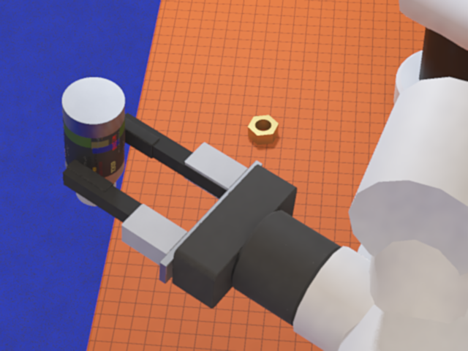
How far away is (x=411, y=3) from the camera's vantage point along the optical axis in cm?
113.6

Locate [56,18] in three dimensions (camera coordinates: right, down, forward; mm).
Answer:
(-355, -314, 2517)

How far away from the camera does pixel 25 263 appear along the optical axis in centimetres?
209.2

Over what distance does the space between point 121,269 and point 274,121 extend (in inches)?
8.64

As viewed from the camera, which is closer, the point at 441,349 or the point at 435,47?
the point at 441,349

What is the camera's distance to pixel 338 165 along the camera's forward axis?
46.84 inches

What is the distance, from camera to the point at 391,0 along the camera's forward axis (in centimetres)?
135.4

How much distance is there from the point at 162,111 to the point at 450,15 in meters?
0.303

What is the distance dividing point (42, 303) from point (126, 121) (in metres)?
1.175

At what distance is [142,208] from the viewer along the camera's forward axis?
0.862m

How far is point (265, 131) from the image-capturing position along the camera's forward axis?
1.202 m

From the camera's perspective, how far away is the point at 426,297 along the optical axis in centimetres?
77.8

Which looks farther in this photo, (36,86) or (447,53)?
(36,86)

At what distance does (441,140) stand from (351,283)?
4.47 inches

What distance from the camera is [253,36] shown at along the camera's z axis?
1316 millimetres

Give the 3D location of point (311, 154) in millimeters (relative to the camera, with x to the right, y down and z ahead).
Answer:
(74, -20, 1200)

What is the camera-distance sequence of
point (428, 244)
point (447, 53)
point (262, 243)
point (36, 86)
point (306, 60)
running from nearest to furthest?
point (428, 244) < point (262, 243) < point (447, 53) < point (306, 60) < point (36, 86)
